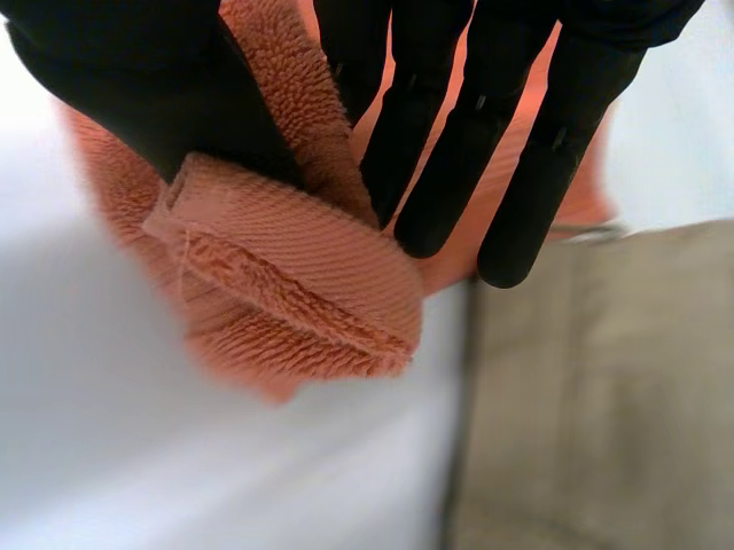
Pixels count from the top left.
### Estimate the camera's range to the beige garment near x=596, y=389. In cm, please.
16

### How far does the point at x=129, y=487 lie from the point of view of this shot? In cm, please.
16

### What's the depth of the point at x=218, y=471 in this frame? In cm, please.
17

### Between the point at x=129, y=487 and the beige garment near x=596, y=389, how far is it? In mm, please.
174

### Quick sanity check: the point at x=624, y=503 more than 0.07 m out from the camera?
yes

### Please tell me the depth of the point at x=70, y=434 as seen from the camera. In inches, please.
6

